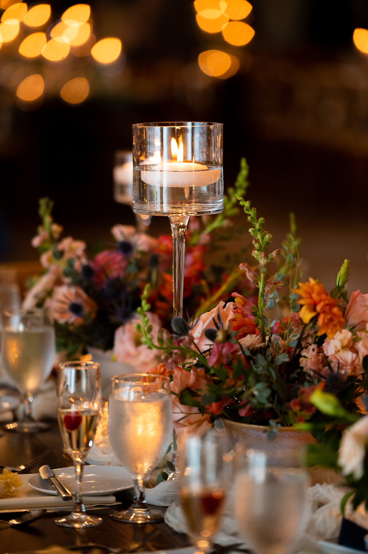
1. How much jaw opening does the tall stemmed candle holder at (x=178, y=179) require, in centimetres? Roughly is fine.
11
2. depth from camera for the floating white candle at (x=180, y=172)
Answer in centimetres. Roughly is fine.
116
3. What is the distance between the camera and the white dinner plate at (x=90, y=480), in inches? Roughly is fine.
44
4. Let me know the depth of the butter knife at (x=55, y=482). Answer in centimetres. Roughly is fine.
110
